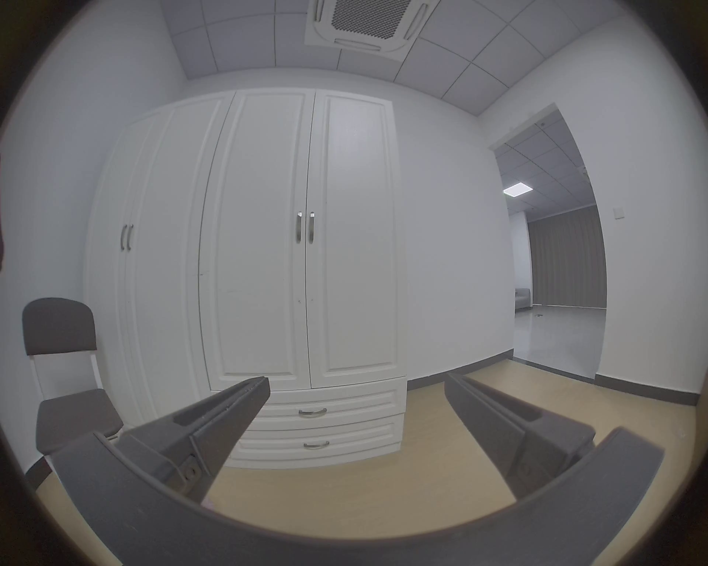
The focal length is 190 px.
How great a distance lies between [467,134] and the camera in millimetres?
1579

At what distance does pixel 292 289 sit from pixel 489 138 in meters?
2.708

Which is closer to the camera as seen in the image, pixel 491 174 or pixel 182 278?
pixel 182 278

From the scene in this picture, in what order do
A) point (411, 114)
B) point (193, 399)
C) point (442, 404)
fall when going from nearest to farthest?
1. point (193, 399)
2. point (442, 404)
3. point (411, 114)

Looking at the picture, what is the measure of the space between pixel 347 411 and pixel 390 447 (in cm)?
34.2

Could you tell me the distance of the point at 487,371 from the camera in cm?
144.8

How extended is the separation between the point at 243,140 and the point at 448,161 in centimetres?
168.9

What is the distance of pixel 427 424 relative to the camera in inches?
36.77

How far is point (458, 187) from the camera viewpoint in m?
1.495

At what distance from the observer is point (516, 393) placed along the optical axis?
3.319 ft

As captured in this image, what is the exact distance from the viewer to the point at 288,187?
648 millimetres

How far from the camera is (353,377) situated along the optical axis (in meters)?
0.699

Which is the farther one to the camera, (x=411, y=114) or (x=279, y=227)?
(x=411, y=114)

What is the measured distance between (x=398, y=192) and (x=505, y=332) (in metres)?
1.875

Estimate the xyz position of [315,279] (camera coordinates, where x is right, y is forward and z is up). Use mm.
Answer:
(-137, 672, 14)

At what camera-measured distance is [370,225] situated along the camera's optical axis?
720 mm

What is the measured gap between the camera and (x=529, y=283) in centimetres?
397.0

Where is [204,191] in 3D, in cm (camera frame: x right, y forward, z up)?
(-57.1, 56.9, 35.2)

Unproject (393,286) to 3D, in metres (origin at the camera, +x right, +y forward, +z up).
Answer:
(0.154, 0.740, -0.012)

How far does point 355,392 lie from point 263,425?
400 mm

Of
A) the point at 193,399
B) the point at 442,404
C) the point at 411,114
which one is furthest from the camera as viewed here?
the point at 411,114

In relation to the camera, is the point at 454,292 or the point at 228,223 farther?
the point at 454,292

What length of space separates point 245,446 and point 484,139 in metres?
3.323
